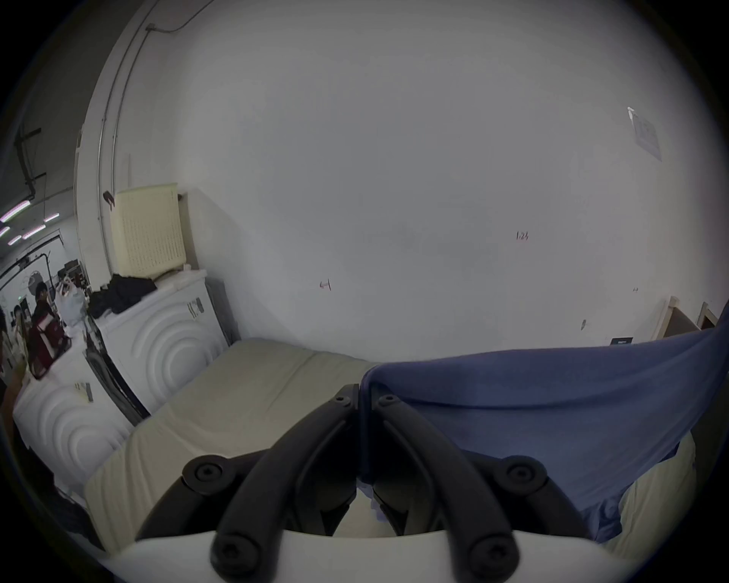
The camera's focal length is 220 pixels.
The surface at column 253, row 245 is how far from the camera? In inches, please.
About 32.7 inches
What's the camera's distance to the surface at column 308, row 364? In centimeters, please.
About 74.9 centimeters
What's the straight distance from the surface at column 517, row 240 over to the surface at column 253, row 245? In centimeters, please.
About 97.3 centimeters
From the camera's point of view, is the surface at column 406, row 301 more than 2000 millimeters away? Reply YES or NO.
NO
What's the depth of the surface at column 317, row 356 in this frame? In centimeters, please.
About 79.3 centimeters
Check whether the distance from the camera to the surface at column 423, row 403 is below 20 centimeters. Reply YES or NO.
YES
